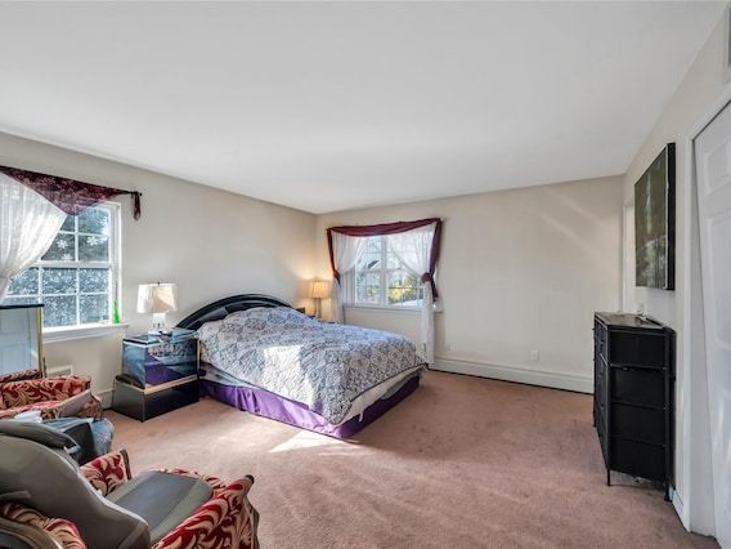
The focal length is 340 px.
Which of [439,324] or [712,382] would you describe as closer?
[712,382]

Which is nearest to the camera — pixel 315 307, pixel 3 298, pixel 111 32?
pixel 111 32

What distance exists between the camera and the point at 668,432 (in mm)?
1986

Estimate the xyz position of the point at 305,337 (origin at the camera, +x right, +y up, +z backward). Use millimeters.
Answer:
(-635, -657, -3556)

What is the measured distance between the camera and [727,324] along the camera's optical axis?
1.48 meters

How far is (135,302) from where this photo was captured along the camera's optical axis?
3299 mm

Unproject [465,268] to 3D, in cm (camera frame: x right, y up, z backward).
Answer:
(129, 8, -449)

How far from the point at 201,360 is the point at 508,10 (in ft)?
12.1

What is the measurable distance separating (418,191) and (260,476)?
346 cm

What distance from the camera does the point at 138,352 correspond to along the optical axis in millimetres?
2983

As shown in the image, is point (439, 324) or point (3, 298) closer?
point (3, 298)

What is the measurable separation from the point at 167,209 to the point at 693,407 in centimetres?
440

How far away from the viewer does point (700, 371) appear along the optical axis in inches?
68.1

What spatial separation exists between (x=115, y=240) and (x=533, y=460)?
4.02 meters

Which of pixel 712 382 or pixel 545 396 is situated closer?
pixel 712 382

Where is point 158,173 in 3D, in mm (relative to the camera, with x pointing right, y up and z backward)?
(-2182, 1065, -3508)

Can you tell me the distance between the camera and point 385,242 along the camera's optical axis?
16.9 ft

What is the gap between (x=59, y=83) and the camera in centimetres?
187

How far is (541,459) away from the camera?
2.43 metres

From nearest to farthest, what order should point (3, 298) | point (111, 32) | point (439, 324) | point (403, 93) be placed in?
point (111, 32)
point (403, 93)
point (3, 298)
point (439, 324)

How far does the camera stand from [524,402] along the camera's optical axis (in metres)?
3.50

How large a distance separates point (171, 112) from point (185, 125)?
0.64ft

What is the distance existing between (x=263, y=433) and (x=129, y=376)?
1424mm
